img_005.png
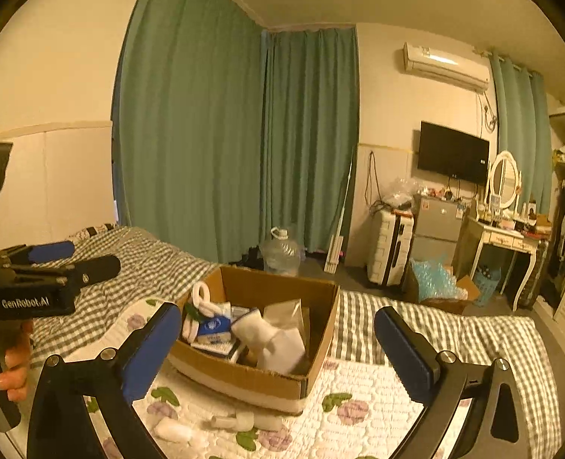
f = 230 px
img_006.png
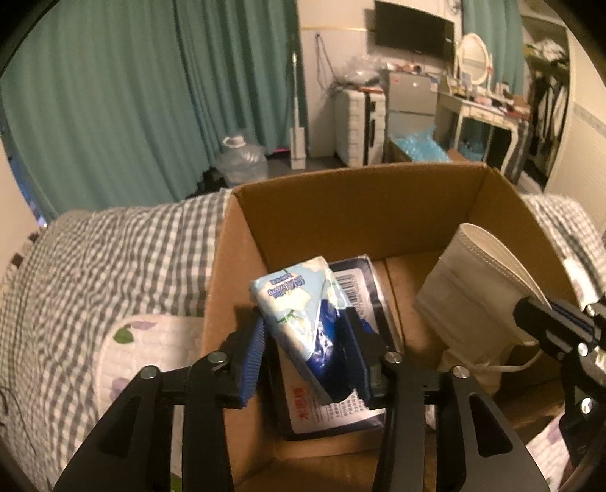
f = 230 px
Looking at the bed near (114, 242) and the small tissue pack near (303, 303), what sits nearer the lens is the small tissue pack.
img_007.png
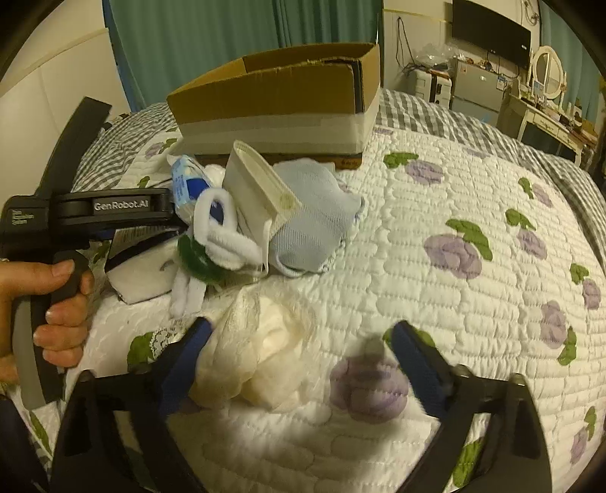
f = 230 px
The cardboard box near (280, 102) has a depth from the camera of 0.17m.
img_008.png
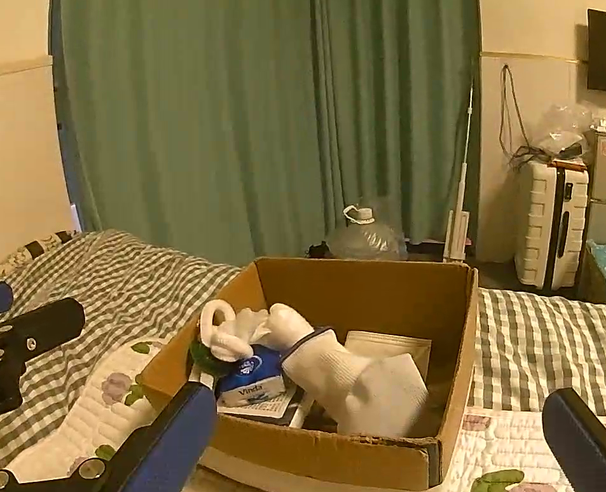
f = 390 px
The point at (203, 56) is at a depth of 1.36m.
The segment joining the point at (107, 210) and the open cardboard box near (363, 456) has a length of 1.14m.
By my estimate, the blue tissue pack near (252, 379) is 0.30m from the camera.
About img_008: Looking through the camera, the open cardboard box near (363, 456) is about 0.19m away.
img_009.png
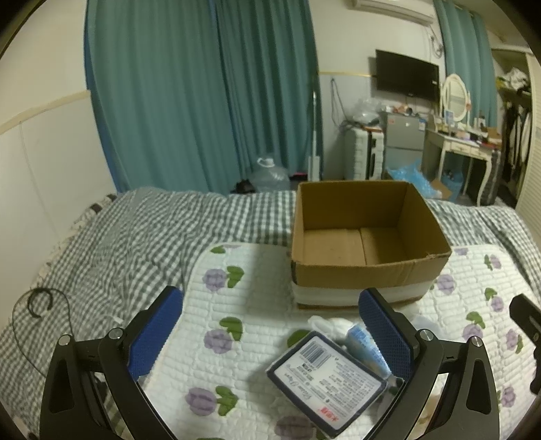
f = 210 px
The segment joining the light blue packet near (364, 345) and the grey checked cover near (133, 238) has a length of 0.53m.
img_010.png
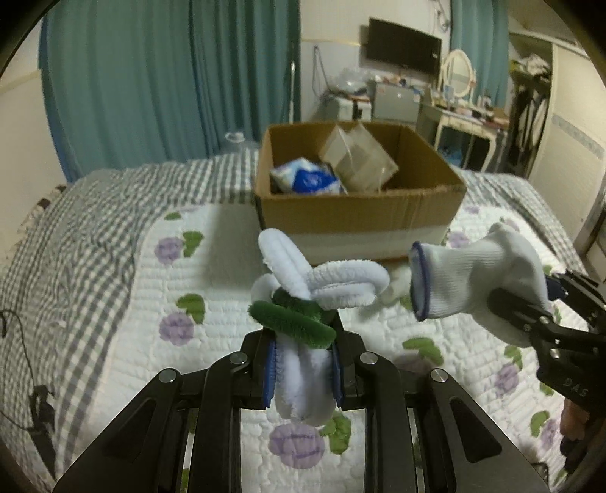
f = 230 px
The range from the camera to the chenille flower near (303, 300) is 0.09m.
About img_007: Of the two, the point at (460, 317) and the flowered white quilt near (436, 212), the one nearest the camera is the point at (460, 317).
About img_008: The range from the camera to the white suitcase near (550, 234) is 1.46m.
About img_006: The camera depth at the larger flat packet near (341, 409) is 0.10m.
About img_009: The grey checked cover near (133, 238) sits 0.46m from the camera.
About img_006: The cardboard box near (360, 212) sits 0.19m from the camera.
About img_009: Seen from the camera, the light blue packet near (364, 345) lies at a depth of 0.19m.
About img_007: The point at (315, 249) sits 0.14m from the camera.
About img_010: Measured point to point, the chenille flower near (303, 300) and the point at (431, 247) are 0.10m apart.
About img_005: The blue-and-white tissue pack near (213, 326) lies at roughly 0.32m from the camera.
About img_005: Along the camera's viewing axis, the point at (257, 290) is 0.41m out.
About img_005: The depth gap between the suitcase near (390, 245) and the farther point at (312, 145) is 0.48m.
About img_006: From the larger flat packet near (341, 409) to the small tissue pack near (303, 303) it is 0.06m.
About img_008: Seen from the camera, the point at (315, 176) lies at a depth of 2.27m.
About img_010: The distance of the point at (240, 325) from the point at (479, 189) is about 0.62m.
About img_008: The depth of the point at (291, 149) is 2.01m.
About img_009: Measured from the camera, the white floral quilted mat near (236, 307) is 0.31m away.
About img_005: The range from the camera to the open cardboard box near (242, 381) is 0.22m.
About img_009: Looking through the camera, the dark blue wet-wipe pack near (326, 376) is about 0.17m away.
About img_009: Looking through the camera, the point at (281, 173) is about 1.67m away.
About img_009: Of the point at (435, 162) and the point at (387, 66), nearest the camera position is the point at (387, 66).
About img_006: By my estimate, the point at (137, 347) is 0.19m from the camera.
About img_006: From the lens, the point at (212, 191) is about 1.56m away.
